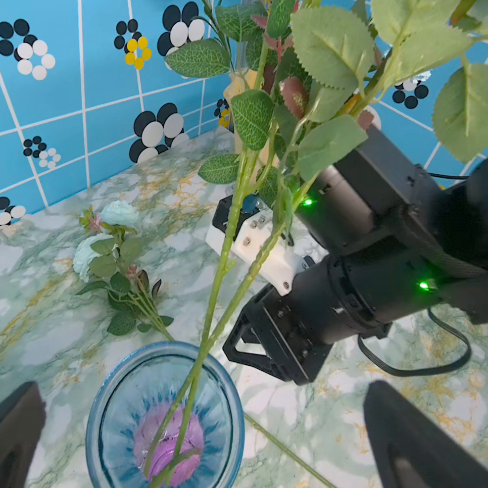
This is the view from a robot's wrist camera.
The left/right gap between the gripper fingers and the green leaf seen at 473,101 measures 130 mm to the right.
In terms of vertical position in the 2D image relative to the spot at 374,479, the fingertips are further up.
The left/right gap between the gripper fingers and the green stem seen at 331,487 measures 150 mm to the right.
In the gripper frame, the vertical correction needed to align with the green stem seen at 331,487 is 340 mm down.
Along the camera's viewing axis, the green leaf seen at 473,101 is 156 mm out.
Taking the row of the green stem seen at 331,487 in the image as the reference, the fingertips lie above it.
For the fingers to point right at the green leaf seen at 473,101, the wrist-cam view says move up.
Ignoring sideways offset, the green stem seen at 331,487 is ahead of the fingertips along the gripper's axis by 139 mm.
